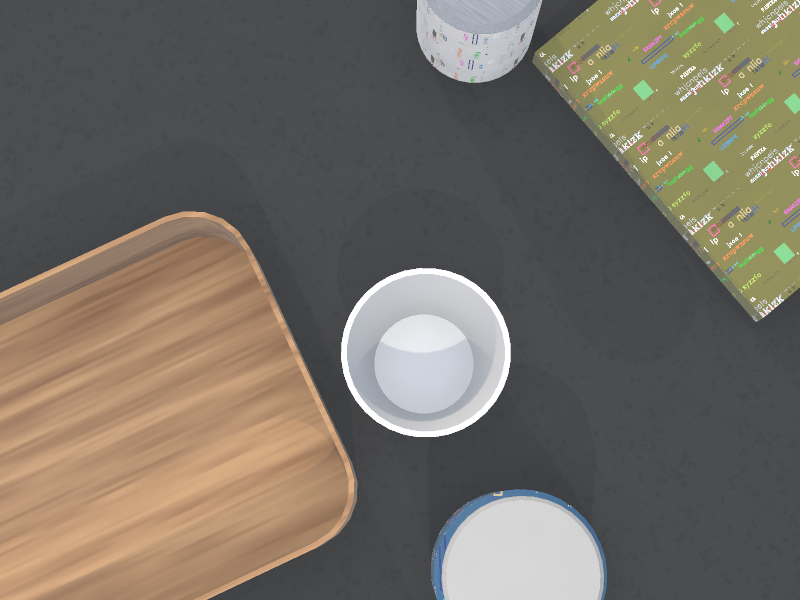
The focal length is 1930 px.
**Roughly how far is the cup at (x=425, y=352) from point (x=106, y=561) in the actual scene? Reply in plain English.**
They're about 21.0 centimeters apart.

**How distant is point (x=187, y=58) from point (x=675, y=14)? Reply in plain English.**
About 27.6 centimeters, straight-line.

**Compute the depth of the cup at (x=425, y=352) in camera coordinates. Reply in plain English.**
Maybe 107.6 centimeters.

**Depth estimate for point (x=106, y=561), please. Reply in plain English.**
106.5 centimeters.

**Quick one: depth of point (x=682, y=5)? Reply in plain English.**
The depth is 107.8 centimeters.

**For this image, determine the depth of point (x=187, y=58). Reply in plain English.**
About 109.8 centimeters from the camera.

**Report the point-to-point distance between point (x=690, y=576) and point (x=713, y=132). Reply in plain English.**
approx 24.6 centimeters

